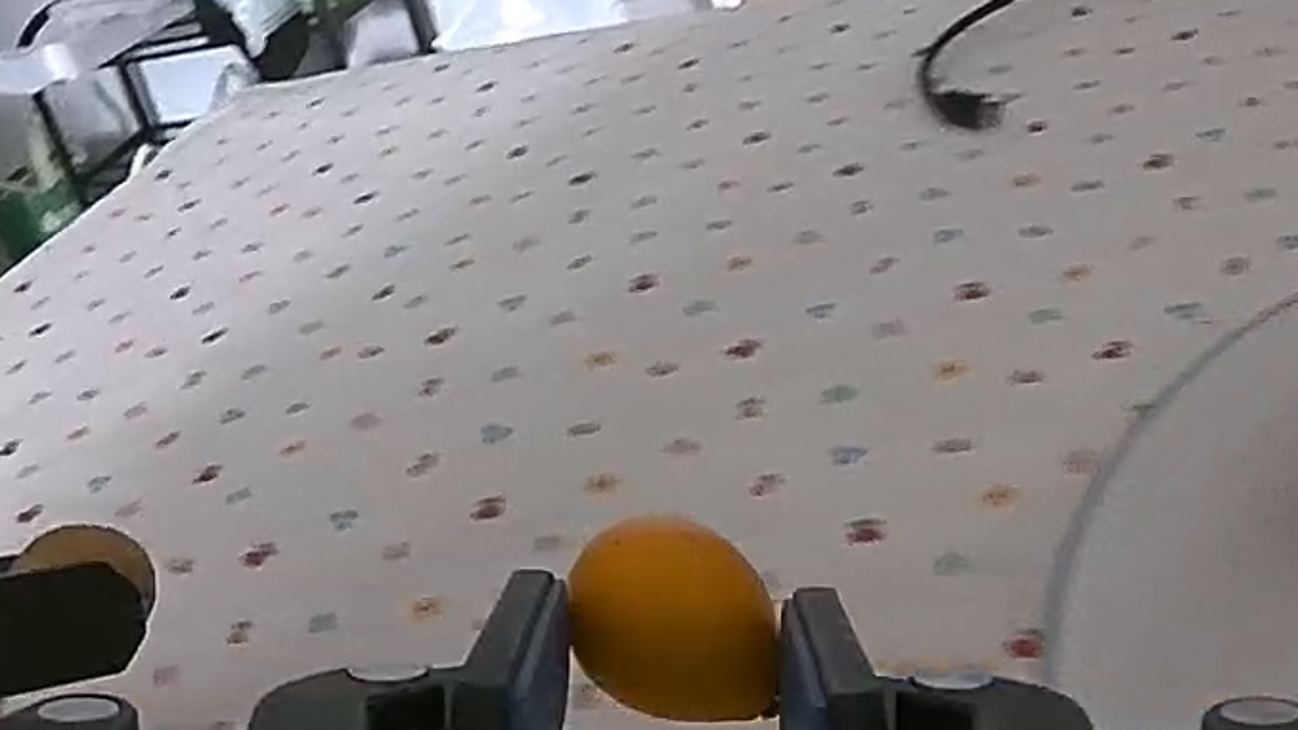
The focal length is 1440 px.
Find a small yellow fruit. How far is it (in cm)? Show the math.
Position in the image: (669, 617)
Opposite edges: (667, 518), (678, 719)
Span in the image = √((678 - 667)² + (719 - 518)²) = 201 px
True span ≈ 1.9 cm
Distance from the camera = focal length × true span / span in the image = 1440 × 1.9 / 201 = 13.6 cm
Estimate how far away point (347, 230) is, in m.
0.464
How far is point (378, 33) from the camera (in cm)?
196.9
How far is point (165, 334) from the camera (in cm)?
43.3
